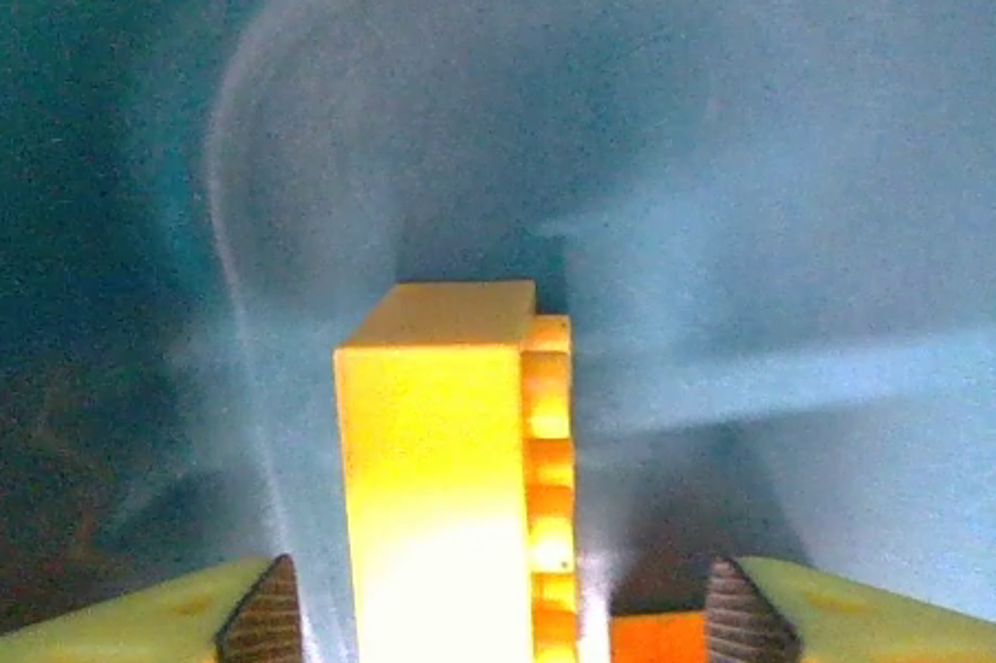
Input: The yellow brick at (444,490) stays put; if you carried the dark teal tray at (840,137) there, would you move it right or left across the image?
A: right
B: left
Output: B
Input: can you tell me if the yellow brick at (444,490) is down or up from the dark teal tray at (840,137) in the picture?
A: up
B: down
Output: B
